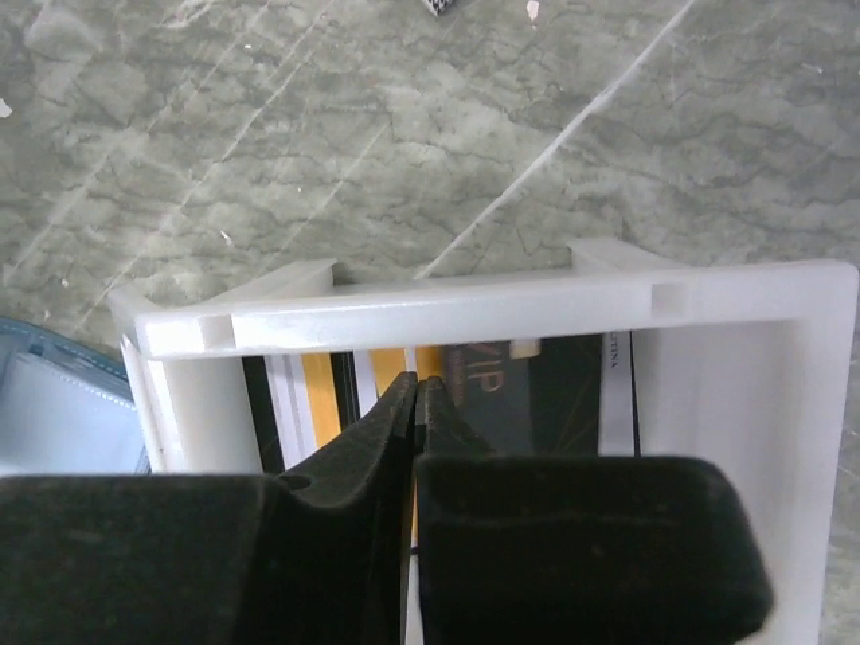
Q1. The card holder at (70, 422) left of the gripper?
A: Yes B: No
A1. A

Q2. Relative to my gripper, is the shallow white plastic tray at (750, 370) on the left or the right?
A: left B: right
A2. B

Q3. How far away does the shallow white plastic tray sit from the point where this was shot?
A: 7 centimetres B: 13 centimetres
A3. B

